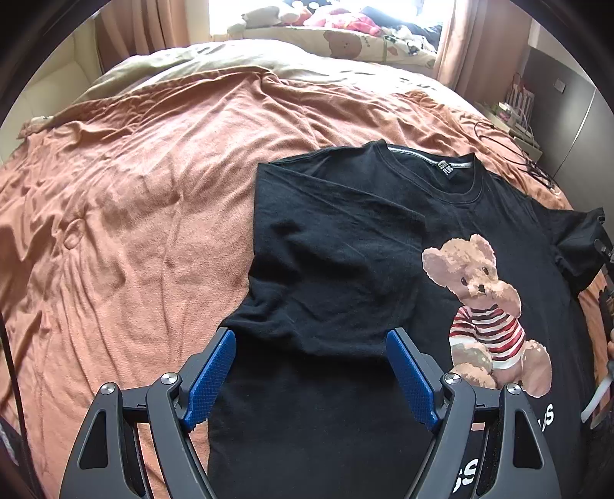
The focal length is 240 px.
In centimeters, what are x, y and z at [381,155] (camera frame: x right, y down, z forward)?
(10.0, -15.2, 28.7)

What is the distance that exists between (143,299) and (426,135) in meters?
0.488

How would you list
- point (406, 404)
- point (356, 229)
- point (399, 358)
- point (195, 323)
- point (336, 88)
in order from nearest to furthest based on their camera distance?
point (399, 358) < point (406, 404) < point (195, 323) < point (356, 229) < point (336, 88)

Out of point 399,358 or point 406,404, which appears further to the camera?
point 406,404

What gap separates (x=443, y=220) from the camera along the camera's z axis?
0.840 ft

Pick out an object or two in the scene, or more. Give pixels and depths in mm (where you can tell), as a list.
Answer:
- beige duvet (230, 61)
- black T-shirt (345, 422): 147 mm
- brown bedspread (134, 230): 229 mm

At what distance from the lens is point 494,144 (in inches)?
16.81

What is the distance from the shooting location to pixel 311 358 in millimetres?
171

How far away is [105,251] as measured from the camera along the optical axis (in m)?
0.212

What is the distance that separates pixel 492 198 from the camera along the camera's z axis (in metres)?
0.287

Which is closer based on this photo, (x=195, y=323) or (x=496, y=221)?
(x=195, y=323)

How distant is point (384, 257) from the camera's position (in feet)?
0.706

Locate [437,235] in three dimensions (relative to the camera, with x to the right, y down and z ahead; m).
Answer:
(0.152, -0.037, 0.247)

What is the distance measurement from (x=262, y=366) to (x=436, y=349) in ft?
0.496

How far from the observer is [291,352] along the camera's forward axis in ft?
0.568

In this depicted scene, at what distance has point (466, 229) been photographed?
0.854 ft

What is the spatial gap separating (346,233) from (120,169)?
1.194ft

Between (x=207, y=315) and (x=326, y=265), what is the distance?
11.7 cm
